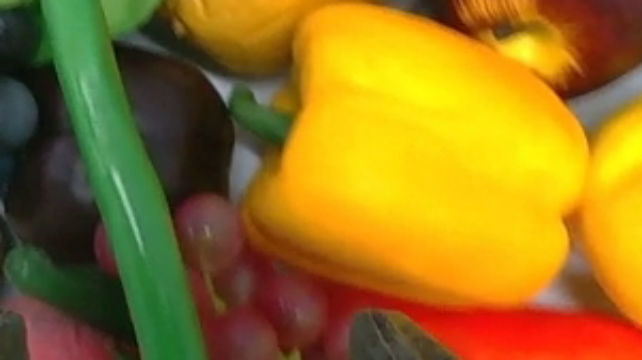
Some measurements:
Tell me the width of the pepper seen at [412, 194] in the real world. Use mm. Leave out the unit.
91
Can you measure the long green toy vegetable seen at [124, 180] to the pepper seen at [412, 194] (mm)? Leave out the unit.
69
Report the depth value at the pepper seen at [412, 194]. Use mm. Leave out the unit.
216
